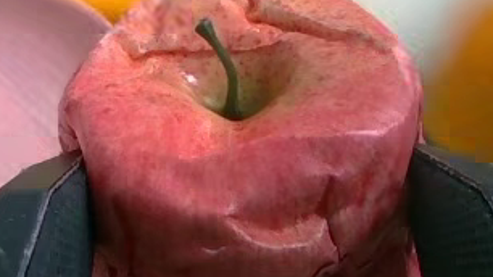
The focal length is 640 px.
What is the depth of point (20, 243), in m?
0.07
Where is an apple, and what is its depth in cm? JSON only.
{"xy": [268, 223], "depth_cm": 8.6}
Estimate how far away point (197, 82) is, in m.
0.11
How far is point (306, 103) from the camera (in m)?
0.10
